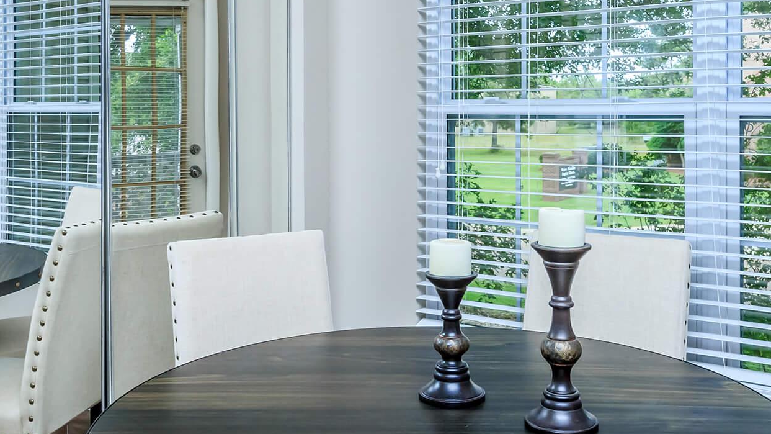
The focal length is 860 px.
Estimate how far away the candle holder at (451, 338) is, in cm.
158.0
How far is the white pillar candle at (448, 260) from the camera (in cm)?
151.6
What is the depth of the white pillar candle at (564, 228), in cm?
141.2
